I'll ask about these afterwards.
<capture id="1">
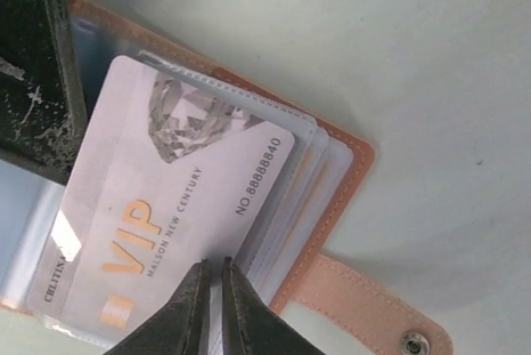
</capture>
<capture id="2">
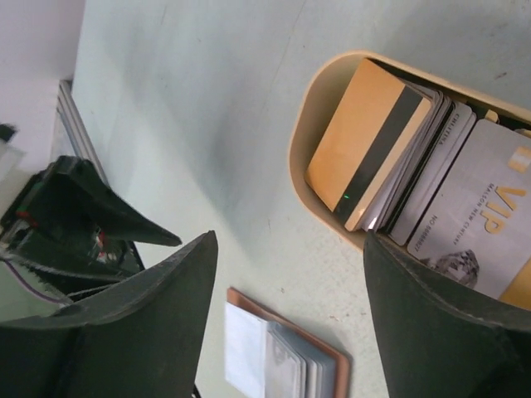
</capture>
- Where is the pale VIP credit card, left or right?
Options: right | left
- right
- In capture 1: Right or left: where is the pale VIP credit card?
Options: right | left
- left
